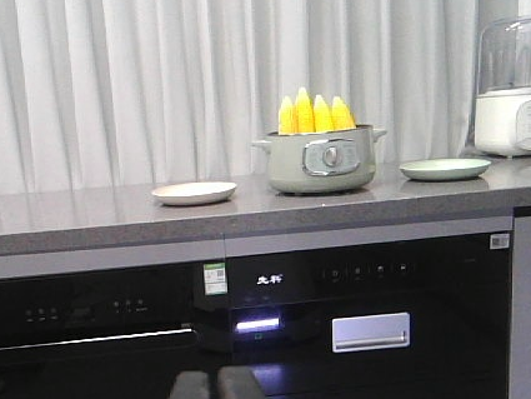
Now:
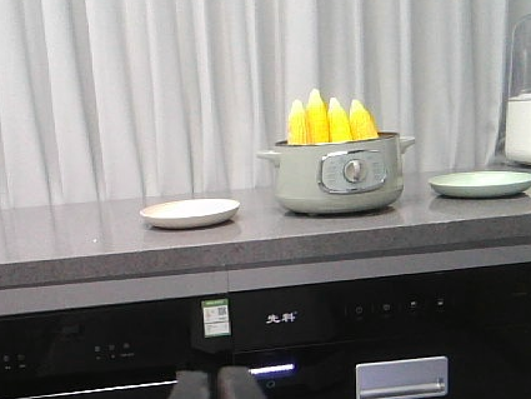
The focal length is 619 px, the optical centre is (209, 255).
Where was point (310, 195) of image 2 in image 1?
[296, 177]
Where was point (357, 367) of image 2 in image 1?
[333, 321]
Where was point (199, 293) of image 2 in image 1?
[201, 258]
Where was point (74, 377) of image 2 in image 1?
[97, 327]
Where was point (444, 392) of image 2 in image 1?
[406, 343]
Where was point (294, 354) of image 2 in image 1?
[280, 310]
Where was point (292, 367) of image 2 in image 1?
[278, 321]
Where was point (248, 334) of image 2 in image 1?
[241, 293]
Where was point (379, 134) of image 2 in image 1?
[356, 126]
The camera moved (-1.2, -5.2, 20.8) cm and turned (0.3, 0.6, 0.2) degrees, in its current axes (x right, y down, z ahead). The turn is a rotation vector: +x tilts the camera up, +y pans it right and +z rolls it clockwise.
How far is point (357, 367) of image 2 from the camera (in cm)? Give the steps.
Match in image 1: (333, 321)
Lens distortion: small
Without the rotation = (333, 321) rotated by (-0.3, -0.6, -0.2) degrees = (327, 324)
Shift in y = 324 - 367 = -43 px
Pixels from centre = 324 - 255 = 69 px
Depth = (focal length * move down - pixels from centre * move ahead) / shift = (619 * (-5.2) - 69 * 20.8) / (-43) = (-3218.8 - 1435.2) / (-43) = -4654 / (-43) = 108.2 cm
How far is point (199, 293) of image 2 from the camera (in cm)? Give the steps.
Match in image 1: (201, 258)
Lens distortion: small
Without the rotation = (201, 258) rotated by (-0.3, -0.6, -0.2) degrees = (195, 261)
Shift in y = 261 - 293 = -32 px
Pixels from centre = 261 - 255 = 6 px
Depth = (focal length * move down - pixels from centre * move ahead) / shift = (619 * (-5.2) - 6 * 20.8) / (-32) = (-3218.8 - 124.8) / (-32) = -3343.6 / (-32) = 104.5 cm
